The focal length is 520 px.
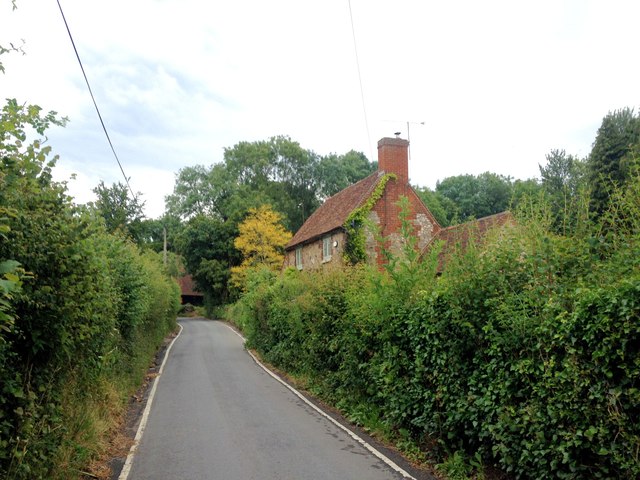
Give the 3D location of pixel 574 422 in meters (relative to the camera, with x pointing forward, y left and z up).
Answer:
(5.21, -2.53, -1.82)

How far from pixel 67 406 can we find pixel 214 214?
64.2m

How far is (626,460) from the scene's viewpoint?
4680mm

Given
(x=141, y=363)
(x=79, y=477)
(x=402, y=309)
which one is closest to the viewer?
(x=79, y=477)

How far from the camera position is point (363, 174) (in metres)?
69.5

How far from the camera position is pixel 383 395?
9.78 m

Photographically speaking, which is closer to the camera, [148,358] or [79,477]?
[79,477]

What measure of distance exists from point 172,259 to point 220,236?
9034 millimetres

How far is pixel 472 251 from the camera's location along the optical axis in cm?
733

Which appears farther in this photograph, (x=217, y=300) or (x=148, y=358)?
(x=217, y=300)

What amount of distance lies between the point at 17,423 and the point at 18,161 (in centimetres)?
249

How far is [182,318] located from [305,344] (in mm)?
53400

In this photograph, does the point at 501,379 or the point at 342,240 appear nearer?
the point at 501,379

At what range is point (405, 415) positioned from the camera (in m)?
8.78

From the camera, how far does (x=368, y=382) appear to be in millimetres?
10938

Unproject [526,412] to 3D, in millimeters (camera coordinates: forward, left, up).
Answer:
(5852, -2310, -1930)

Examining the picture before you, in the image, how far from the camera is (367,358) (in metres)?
11.2

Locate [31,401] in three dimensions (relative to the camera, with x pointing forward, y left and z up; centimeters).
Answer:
(505, 279, -156)

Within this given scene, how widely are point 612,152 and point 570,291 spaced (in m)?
24.3

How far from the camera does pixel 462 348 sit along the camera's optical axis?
24.0 feet

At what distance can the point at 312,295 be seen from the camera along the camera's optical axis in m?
14.6

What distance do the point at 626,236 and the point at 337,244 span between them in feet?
80.9

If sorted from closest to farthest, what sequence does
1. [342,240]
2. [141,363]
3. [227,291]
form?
[141,363] → [342,240] → [227,291]
